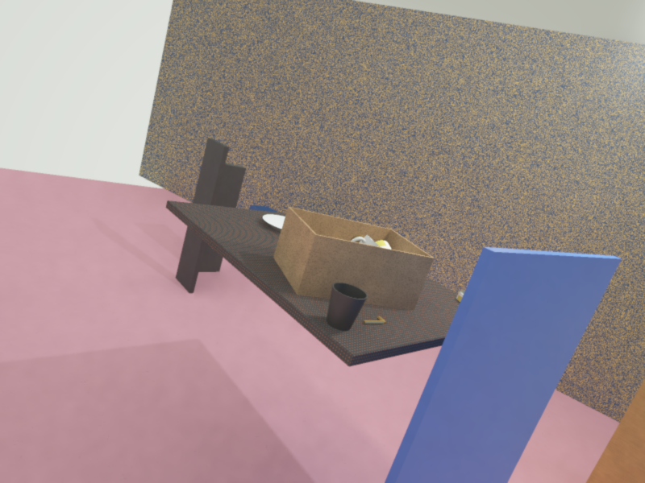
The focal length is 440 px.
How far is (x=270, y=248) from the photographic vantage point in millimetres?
1461

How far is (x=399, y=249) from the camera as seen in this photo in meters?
1.425

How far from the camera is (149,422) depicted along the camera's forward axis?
6.090 feet

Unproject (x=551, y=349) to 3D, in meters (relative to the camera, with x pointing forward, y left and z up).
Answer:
(1.162, -0.604, -0.286)

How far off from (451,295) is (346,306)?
694 mm

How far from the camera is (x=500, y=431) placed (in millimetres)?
1159

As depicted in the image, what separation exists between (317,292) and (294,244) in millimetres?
156

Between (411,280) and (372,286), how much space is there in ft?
0.405

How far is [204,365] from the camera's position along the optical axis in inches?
92.17

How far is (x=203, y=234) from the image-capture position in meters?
1.426

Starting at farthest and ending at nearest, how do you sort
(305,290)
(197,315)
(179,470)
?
(197,315)
(179,470)
(305,290)

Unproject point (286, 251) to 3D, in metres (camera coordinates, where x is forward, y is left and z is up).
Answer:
(1.284, 0.105, -0.029)

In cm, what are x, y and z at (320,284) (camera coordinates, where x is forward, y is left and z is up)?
(117.0, 0.5, -11.5)

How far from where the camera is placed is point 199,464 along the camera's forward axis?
1730 millimetres

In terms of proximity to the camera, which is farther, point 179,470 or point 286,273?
point 179,470

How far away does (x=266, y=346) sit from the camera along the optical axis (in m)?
2.716

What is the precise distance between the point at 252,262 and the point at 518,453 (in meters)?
1.042

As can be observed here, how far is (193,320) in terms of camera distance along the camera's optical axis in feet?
9.005

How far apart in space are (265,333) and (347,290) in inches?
74.79

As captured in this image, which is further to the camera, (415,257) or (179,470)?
(179,470)

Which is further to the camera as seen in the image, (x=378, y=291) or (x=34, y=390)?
(x=34, y=390)

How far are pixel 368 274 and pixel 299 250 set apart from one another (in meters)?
0.201

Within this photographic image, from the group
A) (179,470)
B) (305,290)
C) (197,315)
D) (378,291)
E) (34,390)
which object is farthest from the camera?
(197,315)
